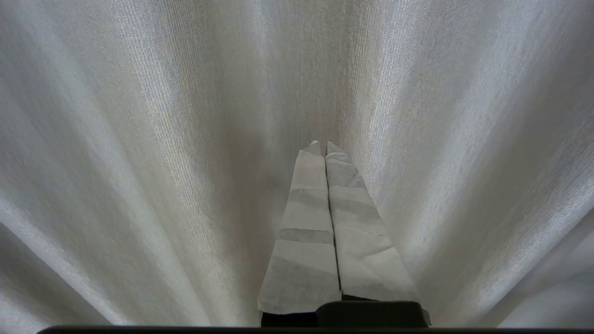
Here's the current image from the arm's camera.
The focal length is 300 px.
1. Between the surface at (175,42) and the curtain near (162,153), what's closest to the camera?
The surface at (175,42).
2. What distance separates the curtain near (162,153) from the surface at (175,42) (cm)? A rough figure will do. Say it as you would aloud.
Twenty centimetres.
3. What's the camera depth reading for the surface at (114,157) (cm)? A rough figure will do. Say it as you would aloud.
Fifty-four centimetres.
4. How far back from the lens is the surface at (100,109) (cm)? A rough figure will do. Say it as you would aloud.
Forty-eight centimetres.
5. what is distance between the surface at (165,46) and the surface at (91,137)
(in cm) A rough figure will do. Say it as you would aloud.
Twenty-two centimetres.
